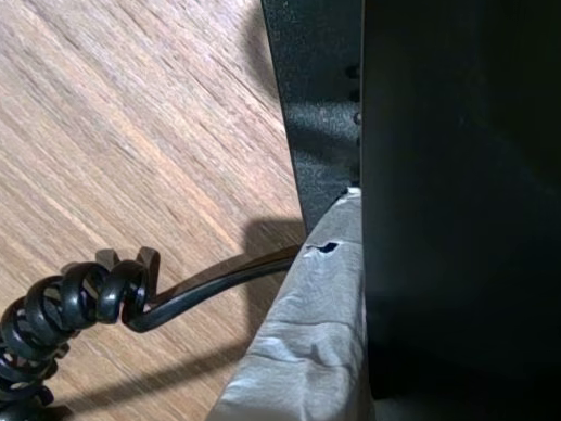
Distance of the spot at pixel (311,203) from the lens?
Approximately 17.0 cm.

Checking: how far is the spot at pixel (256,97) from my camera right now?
Somewhere near 17.7 cm.

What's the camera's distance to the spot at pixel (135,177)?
Approximately 19.1 cm.

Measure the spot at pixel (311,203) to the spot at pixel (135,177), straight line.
Just about 4.8 cm.

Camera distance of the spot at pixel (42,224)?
Depth: 20.1 cm.

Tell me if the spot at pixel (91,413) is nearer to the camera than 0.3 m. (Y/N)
Y

